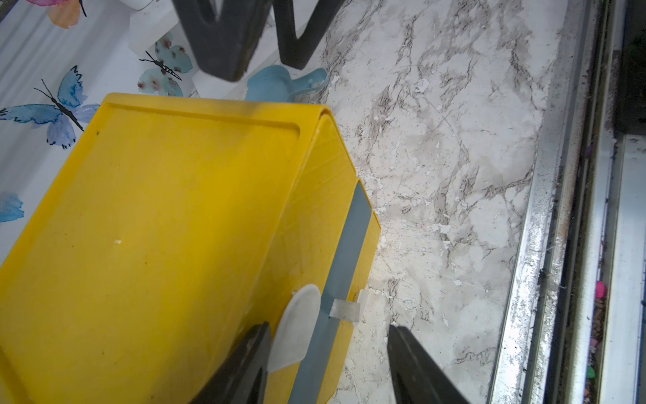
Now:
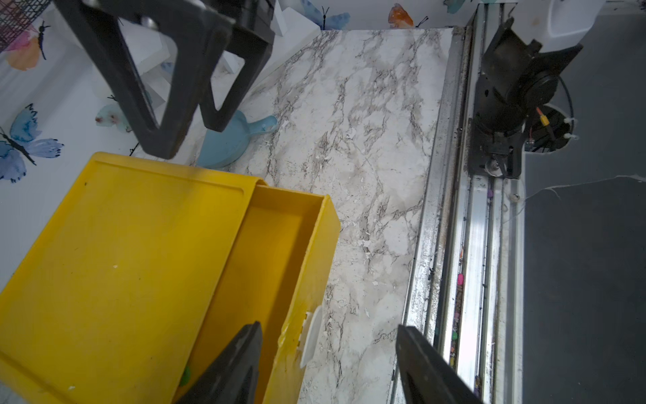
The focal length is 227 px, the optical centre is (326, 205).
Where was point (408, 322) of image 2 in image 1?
[504, 340]
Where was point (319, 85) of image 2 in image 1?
[378, 29]
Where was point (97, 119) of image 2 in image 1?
[139, 85]
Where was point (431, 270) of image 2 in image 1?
[541, 271]
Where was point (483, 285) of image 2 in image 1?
[642, 302]
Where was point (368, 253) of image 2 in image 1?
[447, 242]
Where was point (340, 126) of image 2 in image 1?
[407, 78]
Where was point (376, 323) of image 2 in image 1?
[459, 337]
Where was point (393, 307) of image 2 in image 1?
[486, 318]
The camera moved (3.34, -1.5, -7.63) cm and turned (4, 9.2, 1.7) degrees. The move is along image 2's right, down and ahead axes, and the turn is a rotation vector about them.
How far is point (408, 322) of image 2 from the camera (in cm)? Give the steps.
Same point in image 1: (504, 340)
Lens distortion: small, but non-square pixels can throw off triangulation
Depth by eye ≈ 32.2 cm
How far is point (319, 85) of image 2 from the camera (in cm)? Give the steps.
Same point in image 1: (378, 29)
Lens distortion: small, but non-square pixels can throw off triangulation
Depth by eye ≈ 52.0 cm
